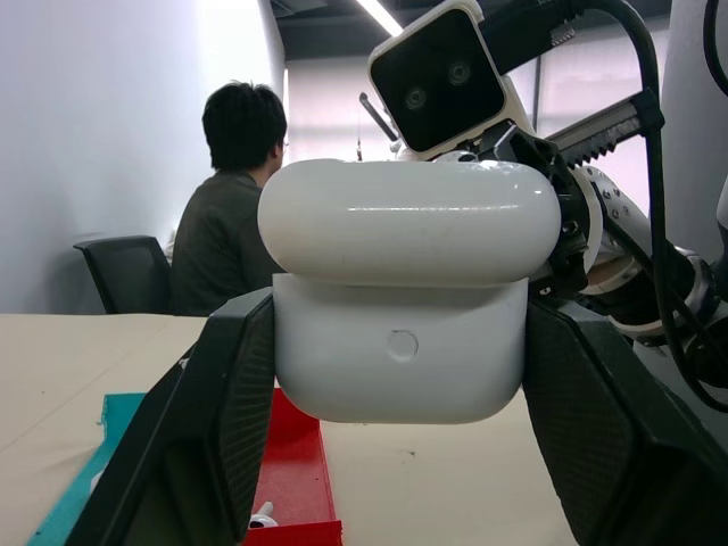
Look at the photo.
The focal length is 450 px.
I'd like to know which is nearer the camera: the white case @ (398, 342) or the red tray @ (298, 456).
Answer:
the white case
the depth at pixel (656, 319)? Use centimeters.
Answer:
The camera is 26 centimeters from pixel (656, 319).
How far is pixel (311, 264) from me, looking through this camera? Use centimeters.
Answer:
Roughly 8 centimeters.
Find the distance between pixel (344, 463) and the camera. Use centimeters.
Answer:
Estimated at 34 centimeters.
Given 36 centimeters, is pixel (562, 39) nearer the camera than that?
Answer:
Yes
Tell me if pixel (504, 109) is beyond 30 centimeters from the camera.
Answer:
No
